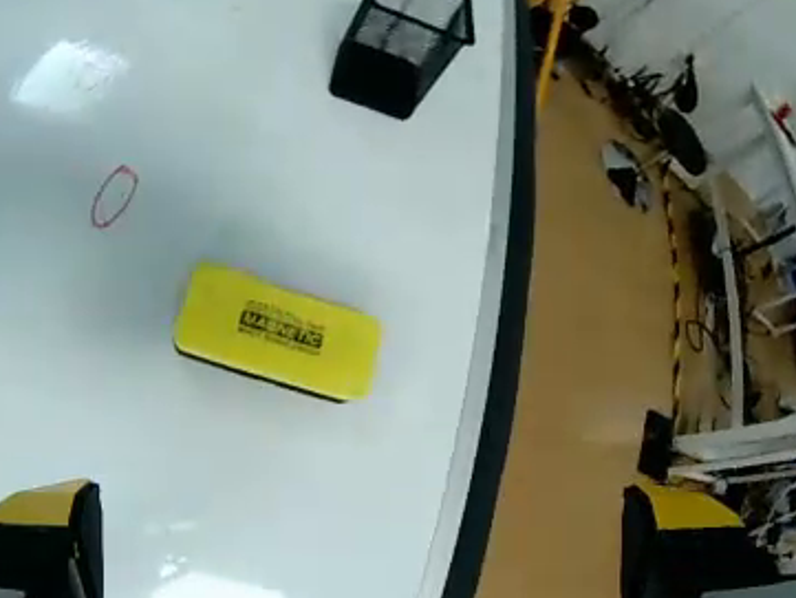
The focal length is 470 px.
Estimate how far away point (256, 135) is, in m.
0.306
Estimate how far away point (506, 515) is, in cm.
113.6
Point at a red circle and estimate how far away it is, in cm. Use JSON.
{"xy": [102, 223], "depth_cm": 24.9}
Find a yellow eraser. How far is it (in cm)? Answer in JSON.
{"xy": [241, 323], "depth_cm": 23.7}
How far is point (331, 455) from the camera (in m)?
0.256
